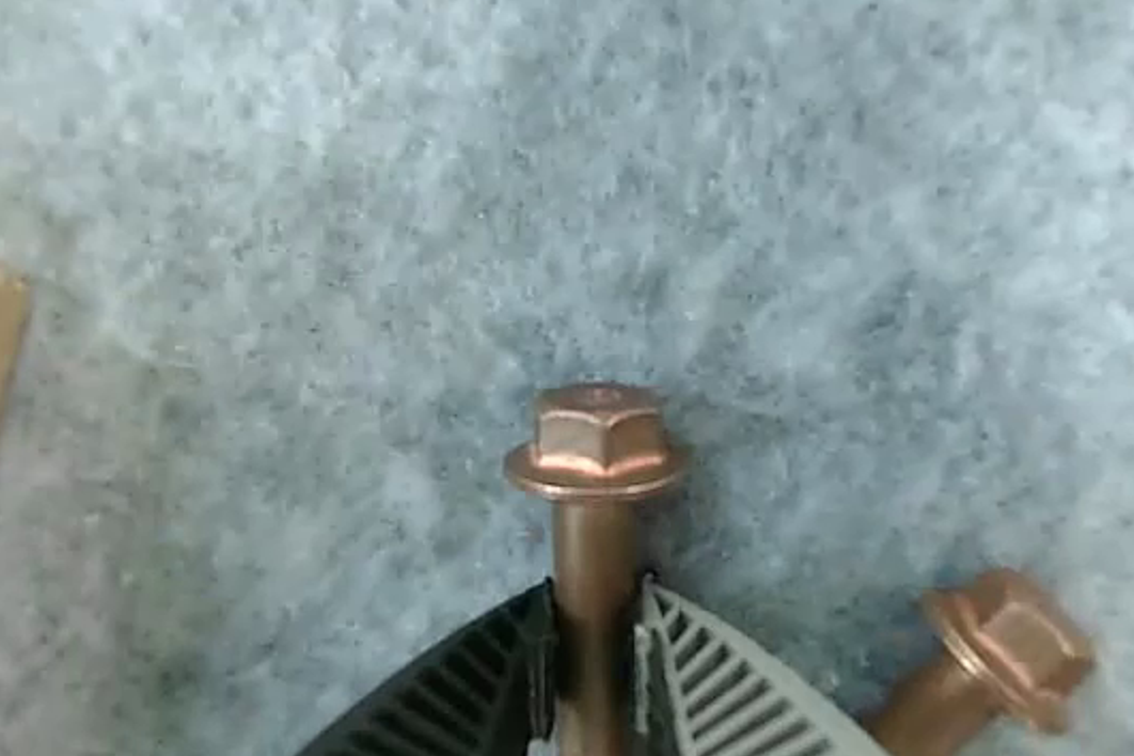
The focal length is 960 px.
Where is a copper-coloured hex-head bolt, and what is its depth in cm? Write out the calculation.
Location: (1015, 658)
Endpoints: (890, 695), (1081, 632)
Size in the image = sqrt((1081 - 890)^2 + (695 - 632)^2) = 201 px
Real size: about 2.3 cm
Depth = focal length * real size / size in the image = 960 * 2.3 / 201 = 11.0 cm
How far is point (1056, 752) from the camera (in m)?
0.121
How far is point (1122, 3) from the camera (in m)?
0.101
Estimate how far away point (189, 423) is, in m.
0.124
